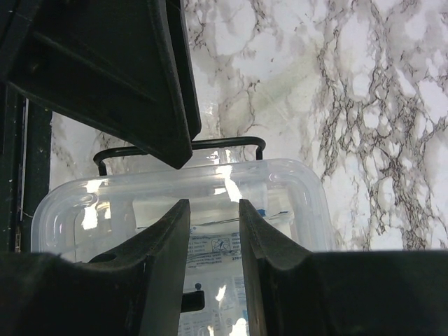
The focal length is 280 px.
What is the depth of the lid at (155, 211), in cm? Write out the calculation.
Physical size ≈ 16.1 cm
Endpoints: (33, 217), (326, 203)
Size in the image = √((326 − 33)² + (217 − 203)²) = 293 px
Distance from the camera = focal length × physical size / size in the image = 280 × 16.1 / 293 = 15.4 cm
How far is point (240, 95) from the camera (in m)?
0.311
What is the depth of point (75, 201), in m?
0.146
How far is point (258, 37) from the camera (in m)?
0.326
